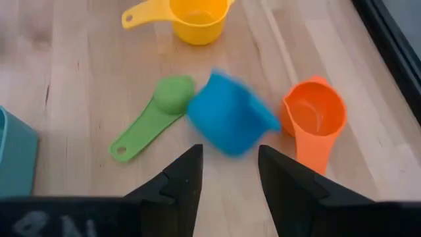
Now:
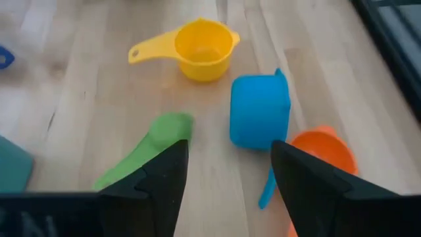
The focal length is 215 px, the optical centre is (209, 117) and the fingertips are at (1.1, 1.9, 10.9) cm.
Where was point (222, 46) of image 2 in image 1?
[215, 8]
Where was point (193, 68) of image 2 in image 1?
[189, 29]
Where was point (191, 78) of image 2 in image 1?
[187, 40]
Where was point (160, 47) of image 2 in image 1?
[155, 10]
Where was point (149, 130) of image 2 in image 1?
[153, 94]
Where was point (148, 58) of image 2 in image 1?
[143, 22]
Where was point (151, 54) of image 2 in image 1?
[146, 18]
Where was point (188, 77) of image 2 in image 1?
[184, 39]
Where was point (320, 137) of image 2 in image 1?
[312, 87]
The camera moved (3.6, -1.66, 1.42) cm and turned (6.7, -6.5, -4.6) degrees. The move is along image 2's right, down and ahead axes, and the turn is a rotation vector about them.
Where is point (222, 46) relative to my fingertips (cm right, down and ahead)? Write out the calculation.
Same point in image 1: (215, 8)
Lens distortion: small
With the camera's turn undone = (215, 8) rotated by (-6.7, 6.5, 4.6) degrees = (246, 39)
Disparity in x = 246 − 222 = 24 px
Pixels from centre = 246 − 209 = 37 px
Depth = (focal length × move right − pixels from centre × move ahead) / disparity = (215 × 3.6 − 37 × 1.42) / 24 = (774 − 52.54) / 24 = 721.46 / 24 = 30.1 cm
Right of the camera ≈ 1.9 cm
Down from the camera ≈ -10.1 cm
From the fingertips = (right, down, depth) − fingertips = (1.9, -10.1, 30.1) − (1.1, 1.9, 10.9) = (0.8, -12.0, 19.2) cm
Between the fingers? no
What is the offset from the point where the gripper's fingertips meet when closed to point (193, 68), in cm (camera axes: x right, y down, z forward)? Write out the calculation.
Same point in image 1: (189, 29)
Lens distortion: small
With the camera's turn undone = (189, 29) rotated by (-6.7, 6.5, 4.6) degrees = (220, 57)
Disparity in x = 220 − 193 = 27 px
Pixels from centre = 220 − 209 = 11 px
Depth = (focal length × move right − pixels from centre × move ahead) / disparity = (215 × 3.6 − 11 × 1.42) / 27 = (774 − 15.62) / 27 = 758.38 / 27 = 28.1 cm
Right of the camera = (x − centre x) × depth / focal length = (193 − 209) × 28.1 / 215 = -2.1 cm
Down from the camera = (y − centre y) × depth / focal length = (68 − 117) × 28.1 / 215 = -6.4 cm
From the fingertips = (right, down, depth) − fingertips = (-2.1, -6.4, 28.1) − (1.1, 1.9, 10.9) = (-3.2, -8.3, 17.2) cm
Between the fingers? no
